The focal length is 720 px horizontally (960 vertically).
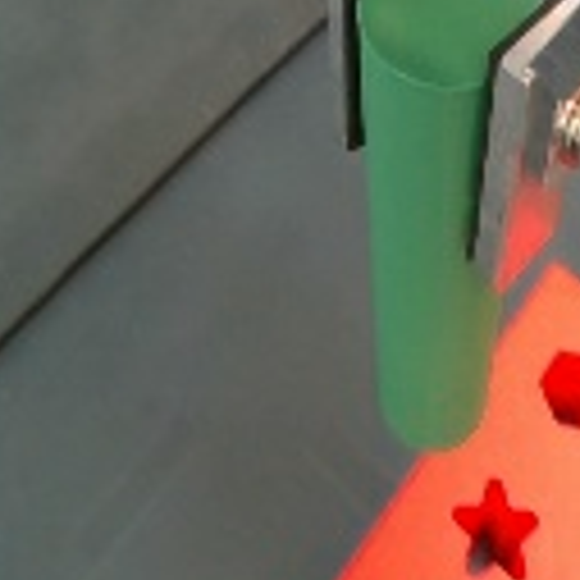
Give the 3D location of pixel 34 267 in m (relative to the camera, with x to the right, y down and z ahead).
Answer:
(-0.147, -0.010, 0.442)

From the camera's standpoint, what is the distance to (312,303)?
43.0 cm

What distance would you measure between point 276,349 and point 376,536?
0.425 ft

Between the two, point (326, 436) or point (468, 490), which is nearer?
point (468, 490)

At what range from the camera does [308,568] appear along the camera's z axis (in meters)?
0.36

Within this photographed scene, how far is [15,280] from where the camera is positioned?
438 millimetres

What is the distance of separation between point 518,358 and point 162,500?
19.2 centimetres

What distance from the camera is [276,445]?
1.284 ft

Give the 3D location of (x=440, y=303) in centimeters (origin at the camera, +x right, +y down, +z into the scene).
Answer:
(3.3, 0.2, 15.1)

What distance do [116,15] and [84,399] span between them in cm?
17.9

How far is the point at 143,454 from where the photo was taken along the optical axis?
399 mm

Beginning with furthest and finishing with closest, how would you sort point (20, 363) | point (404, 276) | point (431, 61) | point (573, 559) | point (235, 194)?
point (235, 194)
point (20, 363)
point (573, 559)
point (404, 276)
point (431, 61)

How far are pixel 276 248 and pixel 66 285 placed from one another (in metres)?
0.13

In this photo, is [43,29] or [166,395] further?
[43,29]

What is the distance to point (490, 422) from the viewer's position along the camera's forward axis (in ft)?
1.08

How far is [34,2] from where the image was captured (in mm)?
441

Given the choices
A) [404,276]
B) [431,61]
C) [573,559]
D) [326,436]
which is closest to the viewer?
[431,61]

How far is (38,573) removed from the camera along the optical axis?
376mm

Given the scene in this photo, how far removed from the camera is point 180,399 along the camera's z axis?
0.41 metres

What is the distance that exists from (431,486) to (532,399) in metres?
0.06

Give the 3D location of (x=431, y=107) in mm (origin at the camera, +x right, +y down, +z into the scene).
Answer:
(24, -23, 120)

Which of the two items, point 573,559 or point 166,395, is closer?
point 573,559

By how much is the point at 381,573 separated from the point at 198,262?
204 millimetres
